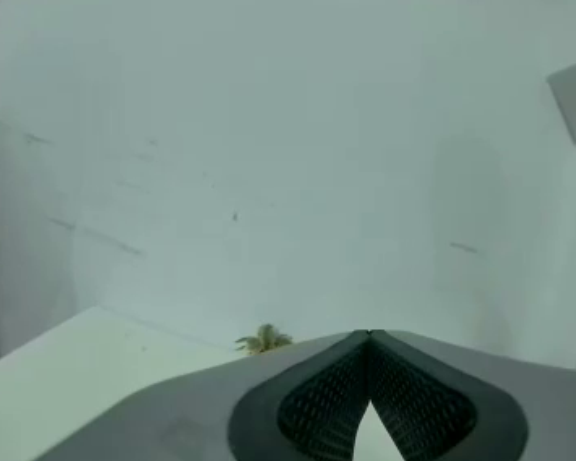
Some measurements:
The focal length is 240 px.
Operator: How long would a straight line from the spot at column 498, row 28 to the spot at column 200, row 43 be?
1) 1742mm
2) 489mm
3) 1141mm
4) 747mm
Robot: 4)
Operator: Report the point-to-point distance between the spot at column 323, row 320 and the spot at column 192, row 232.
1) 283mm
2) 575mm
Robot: 1)
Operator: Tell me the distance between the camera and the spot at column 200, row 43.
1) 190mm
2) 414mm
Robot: 2)
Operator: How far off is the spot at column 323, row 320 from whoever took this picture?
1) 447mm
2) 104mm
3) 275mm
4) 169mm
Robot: 1)
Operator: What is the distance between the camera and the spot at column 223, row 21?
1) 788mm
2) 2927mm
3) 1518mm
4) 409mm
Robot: 4)
